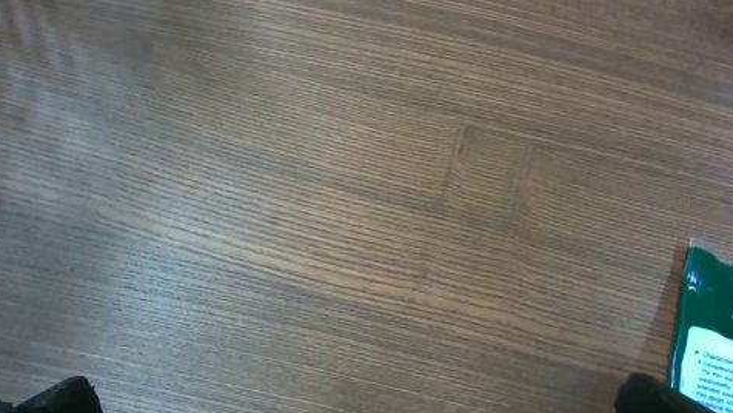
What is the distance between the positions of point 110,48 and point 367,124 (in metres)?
0.136

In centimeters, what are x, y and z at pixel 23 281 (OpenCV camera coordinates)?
(-15.9, 3.5, 22.7)

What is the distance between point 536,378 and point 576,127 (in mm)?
129

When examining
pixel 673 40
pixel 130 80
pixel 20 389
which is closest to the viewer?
pixel 20 389

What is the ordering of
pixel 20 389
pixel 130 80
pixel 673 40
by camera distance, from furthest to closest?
pixel 673 40 → pixel 130 80 → pixel 20 389

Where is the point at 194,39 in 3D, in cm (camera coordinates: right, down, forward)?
(-8.8, -8.5, 25.8)

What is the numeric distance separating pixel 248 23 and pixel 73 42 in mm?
89

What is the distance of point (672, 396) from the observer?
8.3 cm

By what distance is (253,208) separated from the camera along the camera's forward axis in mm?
242

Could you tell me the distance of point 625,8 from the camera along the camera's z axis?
10.99 inches

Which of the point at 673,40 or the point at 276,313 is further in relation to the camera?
the point at 673,40

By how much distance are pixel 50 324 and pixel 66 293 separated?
15mm

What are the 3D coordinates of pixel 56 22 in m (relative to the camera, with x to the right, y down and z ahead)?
(-0.158, -0.094, 0.255)

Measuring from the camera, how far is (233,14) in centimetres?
26.2

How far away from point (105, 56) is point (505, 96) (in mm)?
205

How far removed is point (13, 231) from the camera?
0.231 m

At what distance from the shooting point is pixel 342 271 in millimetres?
238

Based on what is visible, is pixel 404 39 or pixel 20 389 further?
pixel 404 39

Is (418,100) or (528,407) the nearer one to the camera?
(528,407)

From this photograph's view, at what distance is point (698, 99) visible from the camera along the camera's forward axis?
0.887 ft

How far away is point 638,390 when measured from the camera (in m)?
0.090

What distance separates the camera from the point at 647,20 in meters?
0.278

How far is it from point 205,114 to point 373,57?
0.090 meters
